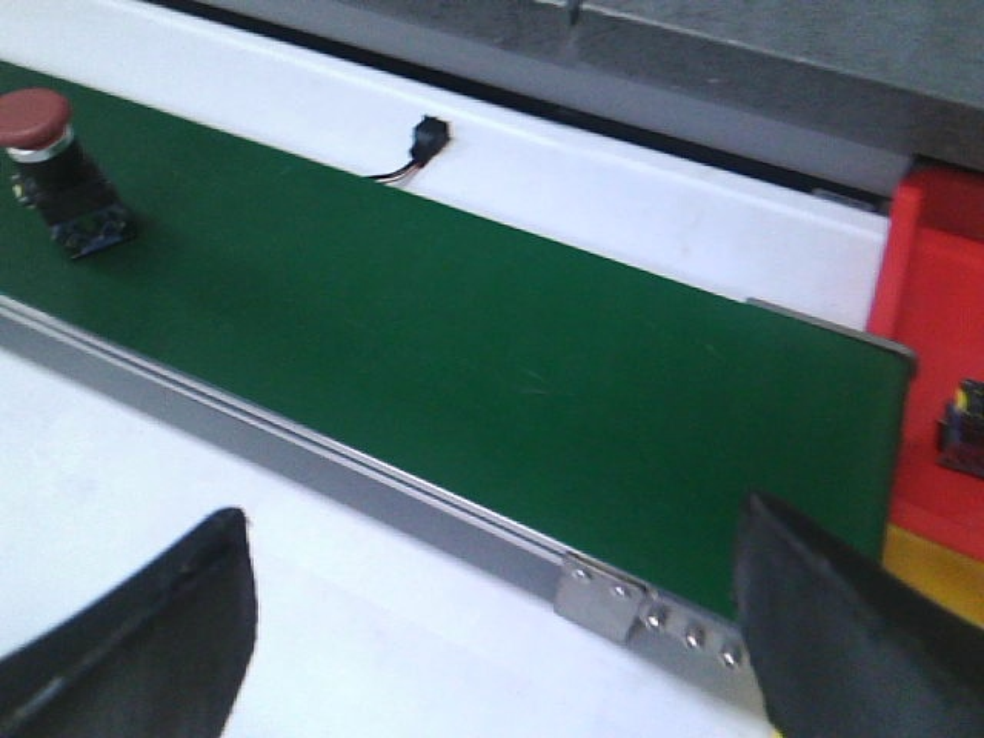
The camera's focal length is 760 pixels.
Q: Estimate the red button's position minus the fingertip point, component-wise along the camera axes x right, y down, z forward, in cm.
A: -19.6, -13.3, 21.0
